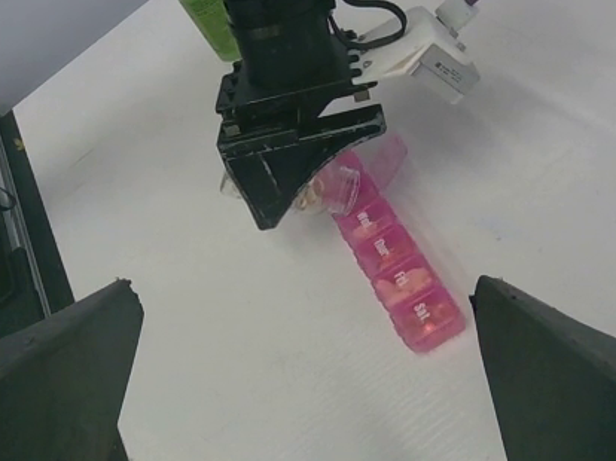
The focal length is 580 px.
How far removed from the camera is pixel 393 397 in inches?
14.16

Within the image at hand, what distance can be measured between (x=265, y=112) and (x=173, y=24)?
453mm

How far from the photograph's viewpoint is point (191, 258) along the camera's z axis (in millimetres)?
494

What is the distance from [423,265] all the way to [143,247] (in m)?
0.267

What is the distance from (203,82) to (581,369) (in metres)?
0.585

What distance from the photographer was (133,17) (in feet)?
2.563

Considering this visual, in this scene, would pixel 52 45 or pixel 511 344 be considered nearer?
pixel 511 344

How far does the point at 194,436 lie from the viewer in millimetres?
400

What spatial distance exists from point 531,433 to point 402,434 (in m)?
0.247

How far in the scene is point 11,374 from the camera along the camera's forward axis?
0.087 metres

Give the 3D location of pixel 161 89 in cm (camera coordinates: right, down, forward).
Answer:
(-16.5, -15.9, 65.4)

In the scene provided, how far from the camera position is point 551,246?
1.211ft

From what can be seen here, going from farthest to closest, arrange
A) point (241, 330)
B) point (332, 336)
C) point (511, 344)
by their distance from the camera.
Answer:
point (241, 330) > point (332, 336) > point (511, 344)

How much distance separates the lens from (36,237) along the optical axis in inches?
23.79

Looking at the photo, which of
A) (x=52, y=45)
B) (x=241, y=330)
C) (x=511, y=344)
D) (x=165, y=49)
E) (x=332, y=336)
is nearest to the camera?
(x=511, y=344)

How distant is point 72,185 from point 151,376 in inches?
10.99

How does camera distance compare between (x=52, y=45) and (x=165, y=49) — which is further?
(x=52, y=45)

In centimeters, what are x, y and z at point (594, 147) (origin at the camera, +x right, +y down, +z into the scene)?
(19.6, -5.6, 39.2)

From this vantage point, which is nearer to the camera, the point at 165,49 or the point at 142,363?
the point at 142,363

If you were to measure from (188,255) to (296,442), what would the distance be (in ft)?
0.643

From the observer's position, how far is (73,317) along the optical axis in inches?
4.46

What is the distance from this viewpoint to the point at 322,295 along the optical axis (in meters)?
0.421

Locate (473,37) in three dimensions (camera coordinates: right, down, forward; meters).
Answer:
(0.143, -0.166, 0.494)
